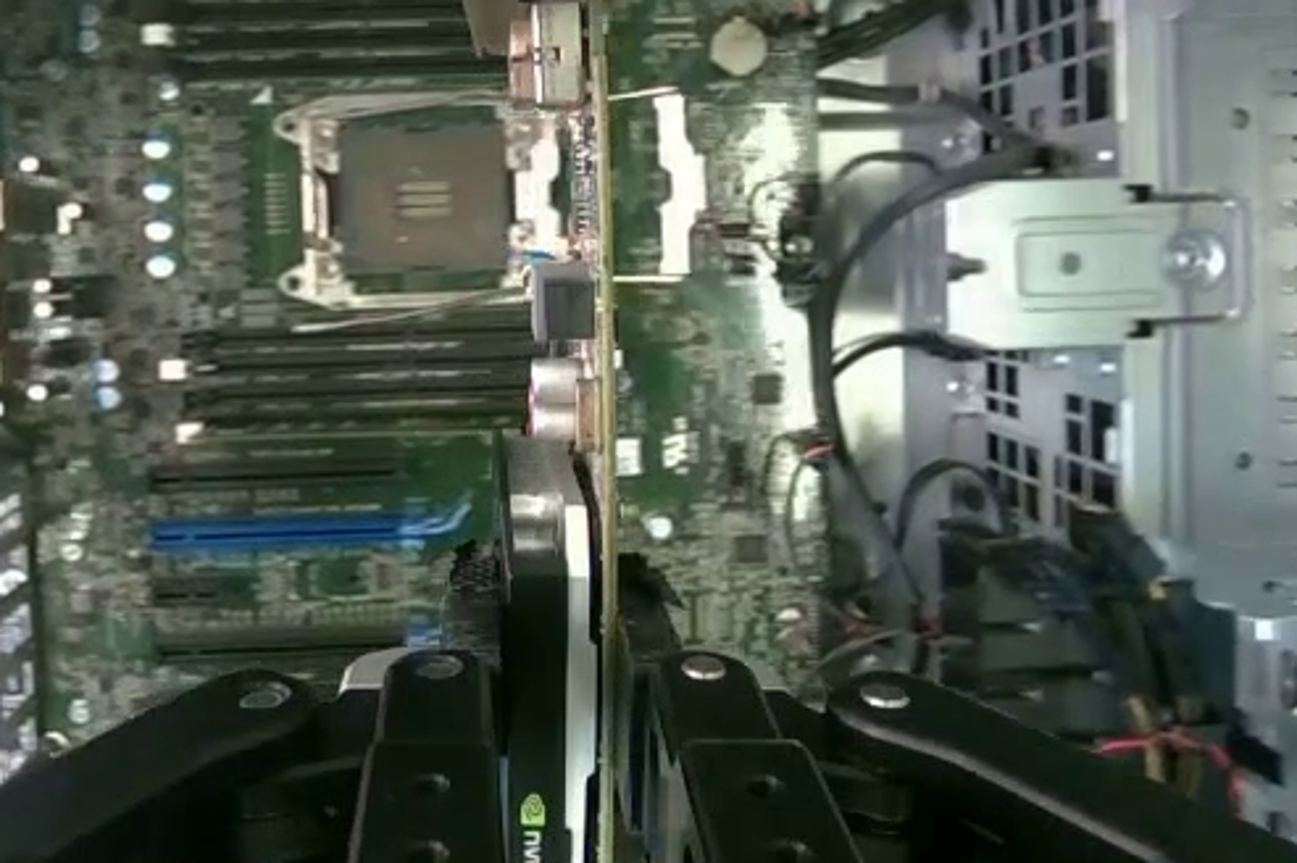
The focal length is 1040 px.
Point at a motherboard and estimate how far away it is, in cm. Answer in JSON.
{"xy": [235, 277], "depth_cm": 36.3}
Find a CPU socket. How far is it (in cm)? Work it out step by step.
Location: (427, 188)
Edges: (301, 203), (550, 195)
Span in the image = √((550 - 301)² + (203 - 195)²) = 249 px
Real span ≈ 8.8 cm
Distance = focal length × real span / span in the image = 1040 × 8.8 / 249 = 36.8 cm
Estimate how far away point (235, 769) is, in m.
0.090
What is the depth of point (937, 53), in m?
0.393
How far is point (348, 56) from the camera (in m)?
0.366
